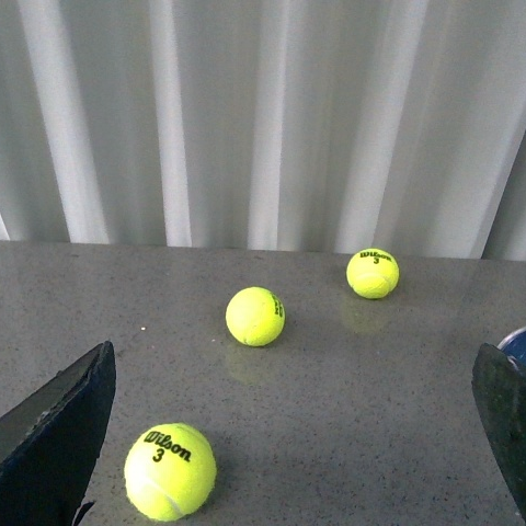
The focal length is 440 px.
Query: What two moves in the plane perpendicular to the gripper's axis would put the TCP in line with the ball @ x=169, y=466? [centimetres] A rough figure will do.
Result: 7 centimetres left and 20 centimetres down.
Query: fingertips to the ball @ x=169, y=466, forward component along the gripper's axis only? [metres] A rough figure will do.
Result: 0.12 metres.
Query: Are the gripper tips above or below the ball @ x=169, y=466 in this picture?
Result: Above.
